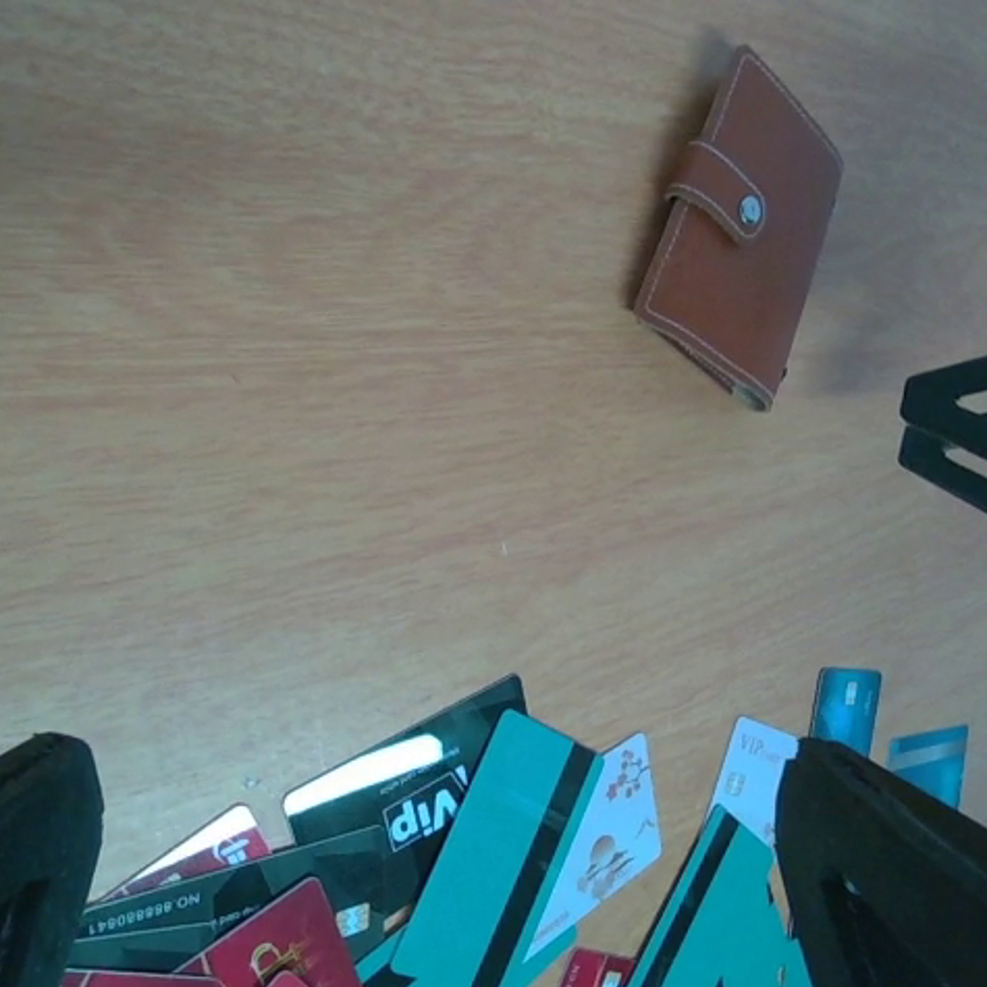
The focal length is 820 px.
Does aligning the hand with the black card at pixel (404, 788) involve moving right?
Answer: no
Does aligning the hand with the red card at pixel (294, 936) involve moving right?
Answer: no
Does aligning the hand with the brown card holder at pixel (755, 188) involve moving right?
Answer: yes
Quick check: fingertips to the red card at pixel (294, 936), along the approach axis, how far? (in millimeters)
Answer: Projected onto the approach axis, the distance from the fingertips to the red card at pixel (294, 936) comes to 76 millimeters.
How much more forward travel do the fingers need to be level with the black card at pixel (404, 788)? (in millimeters)
Answer: Along the gripper's pointing direction, the black card at pixel (404, 788) lies ahead of the fingertips by 108 millimeters.
